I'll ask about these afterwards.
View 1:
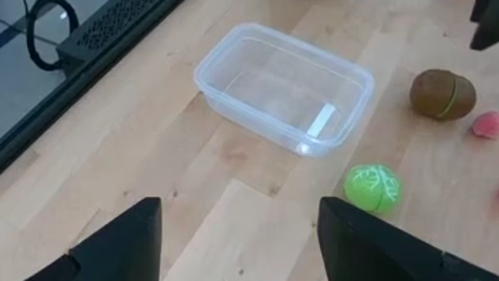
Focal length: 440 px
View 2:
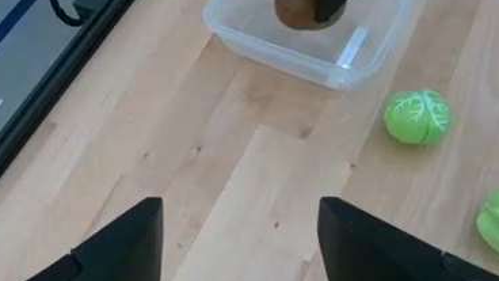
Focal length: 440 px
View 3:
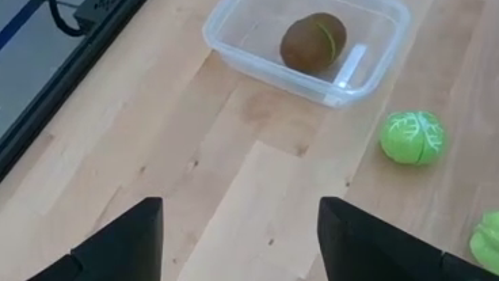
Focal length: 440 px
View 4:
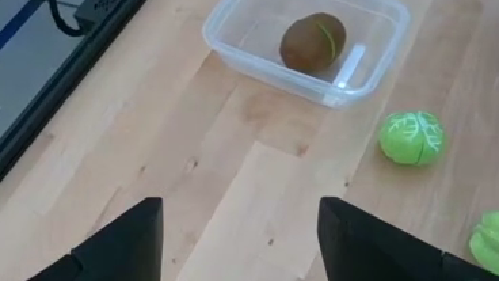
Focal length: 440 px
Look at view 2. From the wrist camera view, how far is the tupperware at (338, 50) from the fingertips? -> 37 cm
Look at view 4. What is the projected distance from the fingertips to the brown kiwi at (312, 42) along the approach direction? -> 32 cm
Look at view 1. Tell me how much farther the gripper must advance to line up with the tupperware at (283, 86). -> 42 cm
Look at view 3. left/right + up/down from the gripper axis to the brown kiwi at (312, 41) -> 9 cm right / 1 cm up
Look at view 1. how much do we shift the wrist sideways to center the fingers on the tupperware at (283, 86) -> 8 cm right
